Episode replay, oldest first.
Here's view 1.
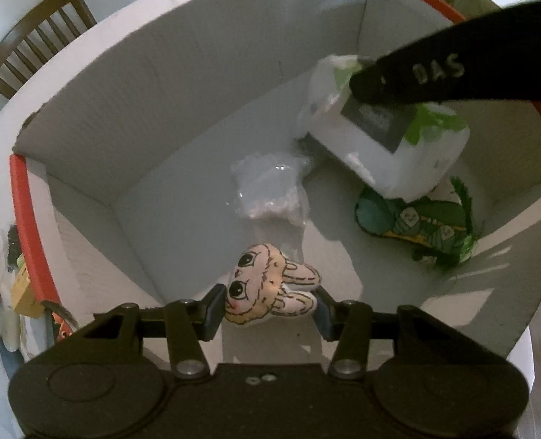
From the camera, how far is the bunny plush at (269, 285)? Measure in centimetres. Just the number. 12.4
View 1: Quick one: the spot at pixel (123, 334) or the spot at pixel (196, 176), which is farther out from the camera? spot at pixel (196, 176)
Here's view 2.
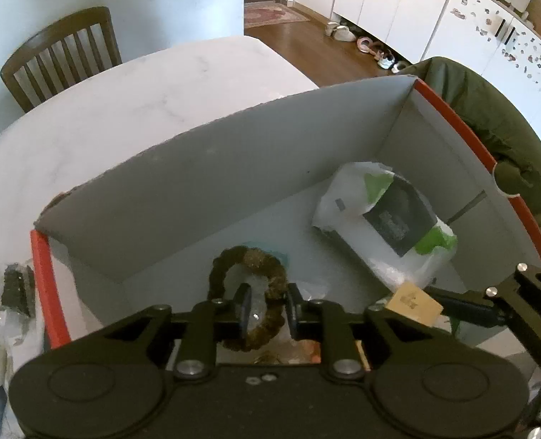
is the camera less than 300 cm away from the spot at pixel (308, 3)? yes
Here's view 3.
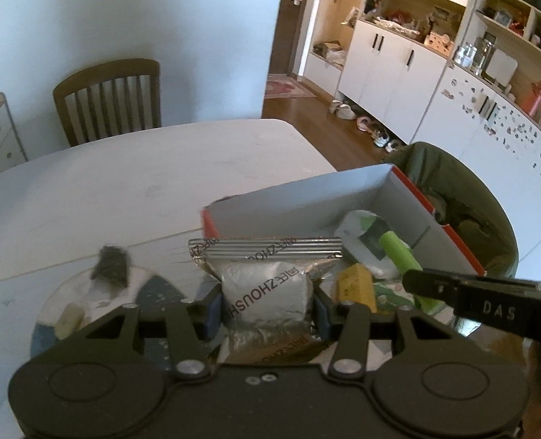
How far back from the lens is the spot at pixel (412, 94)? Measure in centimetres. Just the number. 156.1
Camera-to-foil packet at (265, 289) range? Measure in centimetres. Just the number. 12.0
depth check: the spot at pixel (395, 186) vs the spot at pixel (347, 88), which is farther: spot at pixel (347, 88)
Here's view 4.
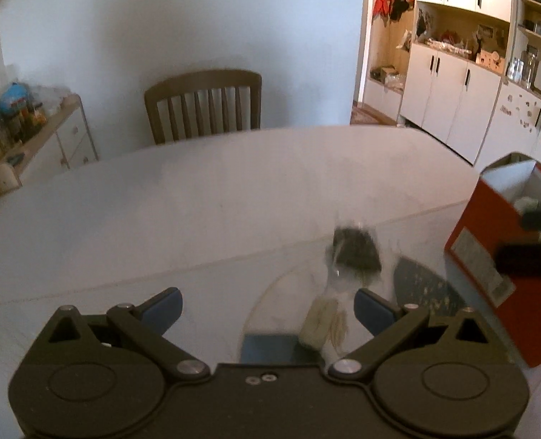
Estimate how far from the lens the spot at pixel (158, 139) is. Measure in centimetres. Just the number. 87.0
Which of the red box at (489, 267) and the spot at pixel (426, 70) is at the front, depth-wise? red box at (489, 267)
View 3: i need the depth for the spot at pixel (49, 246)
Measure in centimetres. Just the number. 28.3
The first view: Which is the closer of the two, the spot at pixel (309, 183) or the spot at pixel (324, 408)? spot at pixel (324, 408)
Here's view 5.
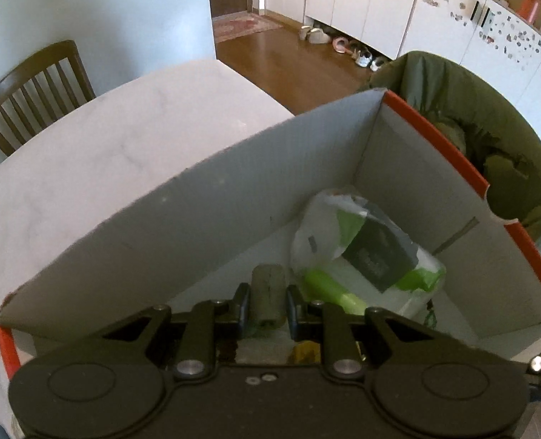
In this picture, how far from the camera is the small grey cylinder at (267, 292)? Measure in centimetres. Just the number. 13.1
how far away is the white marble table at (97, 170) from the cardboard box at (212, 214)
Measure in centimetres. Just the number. 18.2
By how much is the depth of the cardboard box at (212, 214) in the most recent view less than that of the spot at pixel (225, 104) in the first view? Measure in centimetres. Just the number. 4.1
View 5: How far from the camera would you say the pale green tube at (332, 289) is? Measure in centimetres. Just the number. 16.1
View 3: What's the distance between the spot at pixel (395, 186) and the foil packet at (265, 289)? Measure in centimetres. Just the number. 29.5
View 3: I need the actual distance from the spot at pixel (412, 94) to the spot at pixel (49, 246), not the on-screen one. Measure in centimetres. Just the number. 206.3
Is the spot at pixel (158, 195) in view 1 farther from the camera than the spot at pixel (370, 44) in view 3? no
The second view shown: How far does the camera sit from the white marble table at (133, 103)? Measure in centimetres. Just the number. 26.8
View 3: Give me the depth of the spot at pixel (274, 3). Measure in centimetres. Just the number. 87.2
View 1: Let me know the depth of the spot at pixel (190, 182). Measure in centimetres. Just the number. 17.9
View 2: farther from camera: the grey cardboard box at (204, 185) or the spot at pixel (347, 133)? spot at pixel (347, 133)
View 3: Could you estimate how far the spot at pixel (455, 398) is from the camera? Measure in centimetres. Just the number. 3.9
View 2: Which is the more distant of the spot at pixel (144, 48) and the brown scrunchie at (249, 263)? spot at pixel (144, 48)
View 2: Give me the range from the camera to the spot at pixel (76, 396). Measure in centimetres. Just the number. 3.8
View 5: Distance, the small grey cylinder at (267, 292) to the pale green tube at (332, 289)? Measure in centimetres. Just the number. 5.1
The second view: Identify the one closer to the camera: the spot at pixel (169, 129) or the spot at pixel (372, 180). spot at pixel (372, 180)
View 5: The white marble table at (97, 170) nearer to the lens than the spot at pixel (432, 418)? no
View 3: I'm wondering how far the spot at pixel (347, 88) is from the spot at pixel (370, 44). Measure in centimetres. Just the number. 49.3
